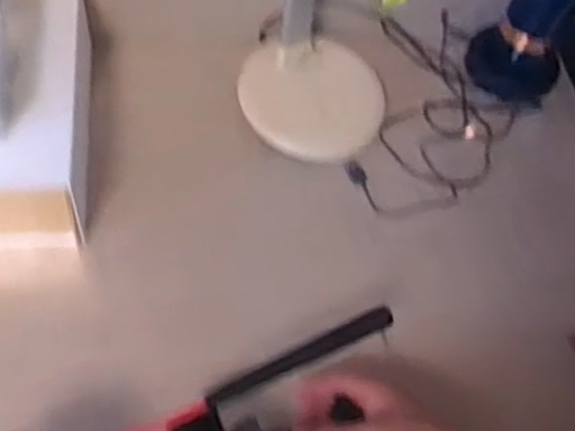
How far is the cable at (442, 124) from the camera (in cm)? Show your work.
Endpoints: (442, 10), (441, 208)
Actual size ≈ 20.6 cm
Size in pixels = √((442 - 441)² + (208 - 10)²) = 198 px
Focal length ≈ 790 px
Depth = focal length × actual size / size in pixels = 790 × 20.6 / 198 = 82.2 cm
